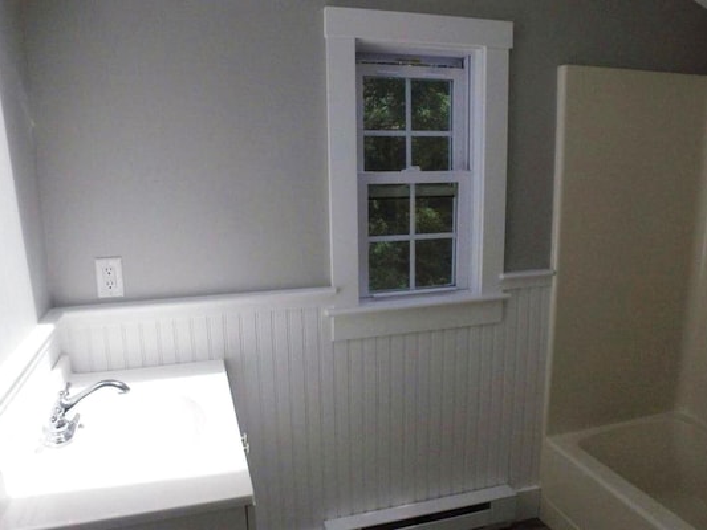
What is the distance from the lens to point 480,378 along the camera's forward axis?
221cm

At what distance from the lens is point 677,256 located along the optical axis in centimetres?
238

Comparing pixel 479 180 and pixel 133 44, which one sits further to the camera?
pixel 479 180

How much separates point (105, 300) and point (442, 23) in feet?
4.75

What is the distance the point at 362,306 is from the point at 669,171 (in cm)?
143

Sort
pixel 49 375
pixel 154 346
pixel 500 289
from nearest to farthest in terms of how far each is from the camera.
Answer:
pixel 49 375
pixel 154 346
pixel 500 289

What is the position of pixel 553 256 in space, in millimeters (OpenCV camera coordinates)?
(809, -35, 2212)

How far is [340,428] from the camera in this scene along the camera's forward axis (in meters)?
2.07

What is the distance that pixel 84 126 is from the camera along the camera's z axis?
66.5 inches

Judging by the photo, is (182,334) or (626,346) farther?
(626,346)

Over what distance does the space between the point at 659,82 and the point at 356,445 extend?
6.20 ft

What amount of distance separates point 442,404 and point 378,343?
39 cm

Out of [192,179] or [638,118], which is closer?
[192,179]

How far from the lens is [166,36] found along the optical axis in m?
1.71

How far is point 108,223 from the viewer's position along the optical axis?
1750 millimetres

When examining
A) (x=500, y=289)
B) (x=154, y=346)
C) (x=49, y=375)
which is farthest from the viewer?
(x=500, y=289)

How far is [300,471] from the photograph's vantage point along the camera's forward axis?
205 cm

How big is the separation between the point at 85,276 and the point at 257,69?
84 cm

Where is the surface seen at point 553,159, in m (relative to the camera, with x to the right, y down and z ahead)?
(0.79, -0.41, 2.15)

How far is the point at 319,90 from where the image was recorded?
186 cm

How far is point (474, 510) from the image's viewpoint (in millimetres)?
2253

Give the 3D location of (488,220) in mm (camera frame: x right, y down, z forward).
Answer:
(514, -169, 2091)

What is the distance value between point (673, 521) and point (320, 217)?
4.99 feet
